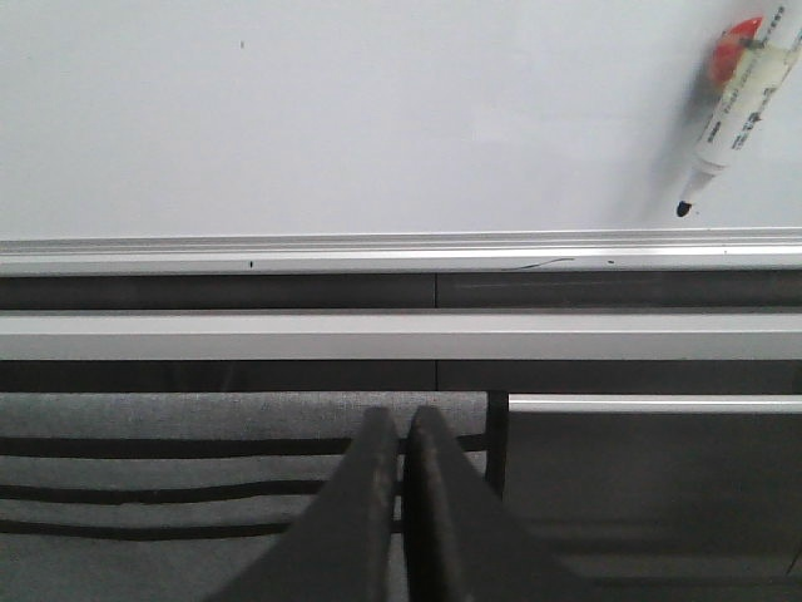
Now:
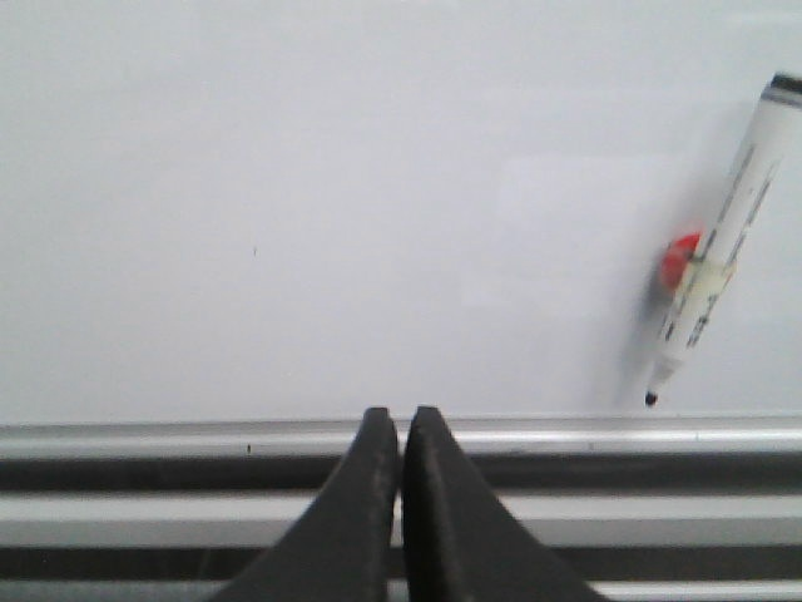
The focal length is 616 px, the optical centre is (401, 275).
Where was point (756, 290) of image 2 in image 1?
out of view
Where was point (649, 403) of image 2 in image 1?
[681, 213]
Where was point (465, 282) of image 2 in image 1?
[484, 78]
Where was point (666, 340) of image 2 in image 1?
[708, 143]
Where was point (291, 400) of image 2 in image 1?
[293, 214]
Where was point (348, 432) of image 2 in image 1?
[355, 247]
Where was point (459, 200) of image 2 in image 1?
out of view
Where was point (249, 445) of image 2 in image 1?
[252, 262]
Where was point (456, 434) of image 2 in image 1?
[468, 250]
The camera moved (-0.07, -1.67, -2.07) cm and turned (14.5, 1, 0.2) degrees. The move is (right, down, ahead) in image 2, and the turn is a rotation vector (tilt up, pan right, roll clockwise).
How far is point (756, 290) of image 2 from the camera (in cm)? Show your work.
Same point in image 1: out of view, so can't triangulate
Depth ≈ 26.7 cm
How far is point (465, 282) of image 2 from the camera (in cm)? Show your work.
Same point in image 1: (484, 78)
Lens distortion: small
With the camera's turn undone = (484, 78) rotated by (-14.5, -1, -0.2) degrees = (469, 240)
Parallax in y = 240 − 282 = -42 px
Pixels from centre = 240 − 275 = -35 px
Depth = (focal length × move down − pixels from centre × move ahead) ÷ parallax = (616 × (-1.67) − (-35) × (-2.07)) ÷ (-42) = (-1028.72 − 72.45) ÷ (-42) = -1101.17 ÷ (-42) = 26.2 cm
